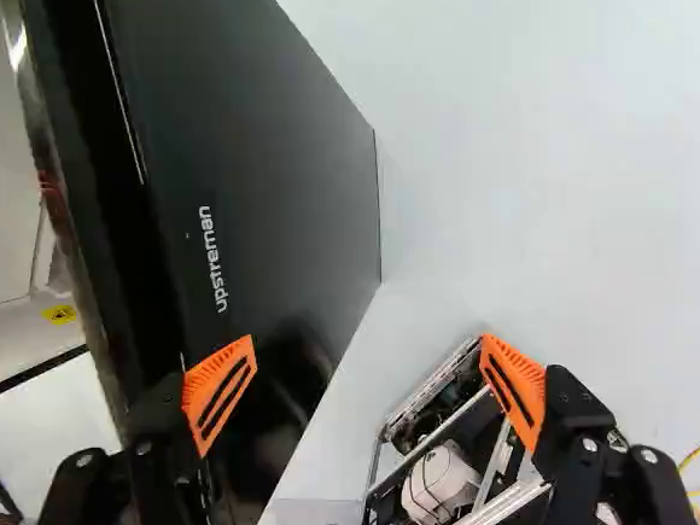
Prompt: How far away from the viewer does the spot at pixel (486, 122) sit?
Response: 78.4 cm.

Prompt: Please compute the straight-line distance between the spot at pixel (486, 122) and the spot at pixel (676, 186).
Response: 52.3 cm.

Prompt: Would the spot at pixel (194, 410) be farther from the viewpoint than the spot at pixel (466, 237)? Write 1 for yes and 0 for no.
Response: 0

